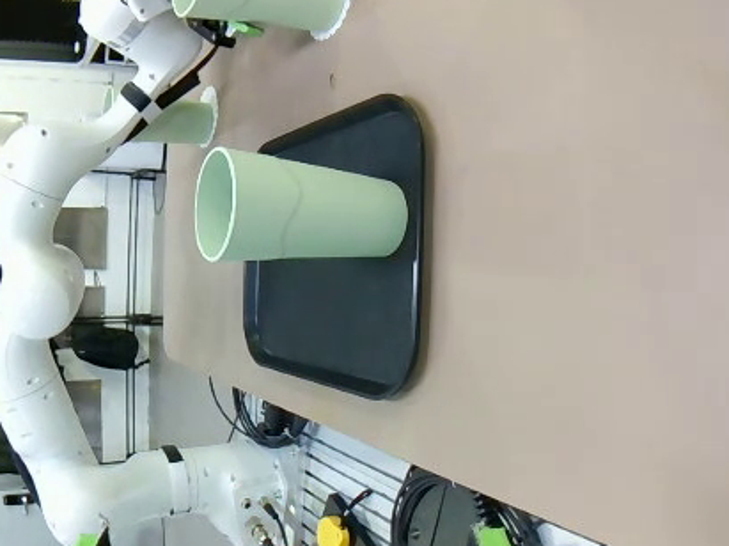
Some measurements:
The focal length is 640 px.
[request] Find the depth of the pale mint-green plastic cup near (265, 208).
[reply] Roughly 44.8 centimeters from the viewpoint.
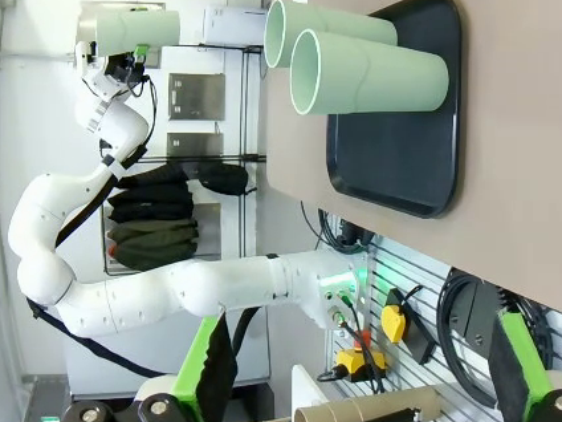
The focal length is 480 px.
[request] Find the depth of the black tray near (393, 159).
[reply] Roughly 63.3 centimeters from the viewpoint.
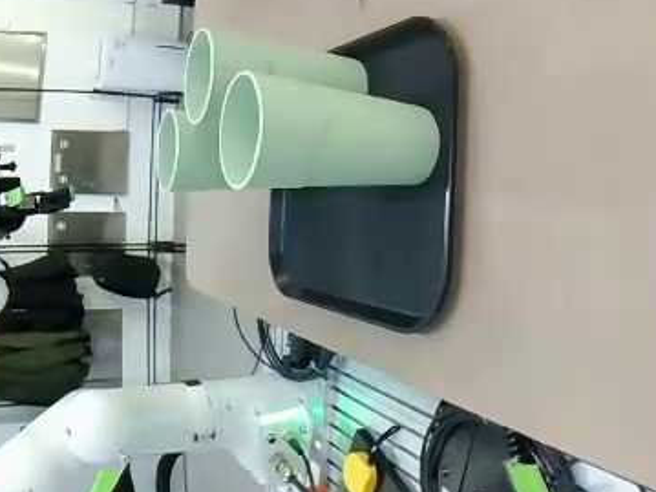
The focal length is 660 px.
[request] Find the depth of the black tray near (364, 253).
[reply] Roughly 62.3 centimeters from the viewpoint.
